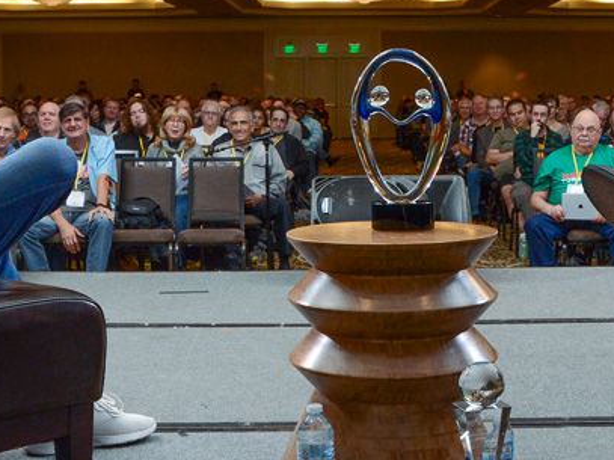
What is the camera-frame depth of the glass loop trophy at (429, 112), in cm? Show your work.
Edge pixels: (401, 48), (401, 231)
Actual size across the line of sight ≈ 36.1 cm
Size in the image = 231 - 48 = 183 px
Focal length ≈ 1110 px
Depth = focal length · actual size / size in the image = 1110 · 36.1 / 183 = 219.0 cm
